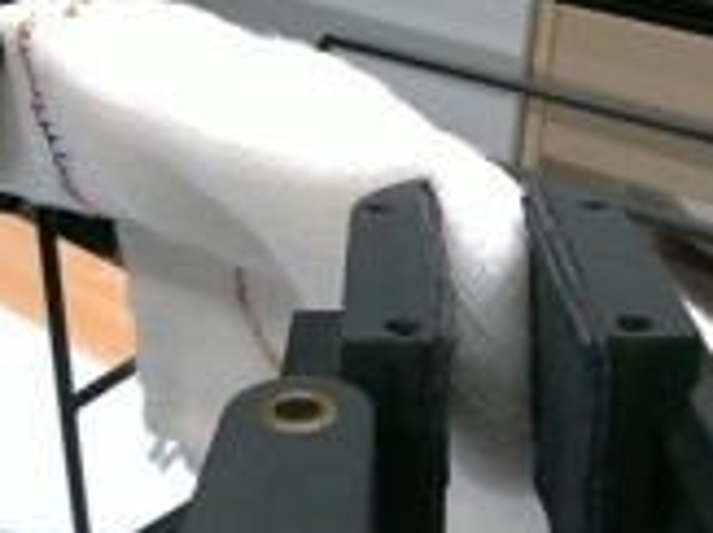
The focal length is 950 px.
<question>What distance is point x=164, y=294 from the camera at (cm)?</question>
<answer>15.9 cm</answer>
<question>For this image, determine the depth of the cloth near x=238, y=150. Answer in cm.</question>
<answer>13.0 cm</answer>
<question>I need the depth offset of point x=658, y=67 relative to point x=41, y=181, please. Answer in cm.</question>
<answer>119.8 cm</answer>
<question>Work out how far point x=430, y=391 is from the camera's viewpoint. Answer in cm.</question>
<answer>7.7 cm</answer>
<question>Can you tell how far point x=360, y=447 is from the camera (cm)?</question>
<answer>6.6 cm</answer>
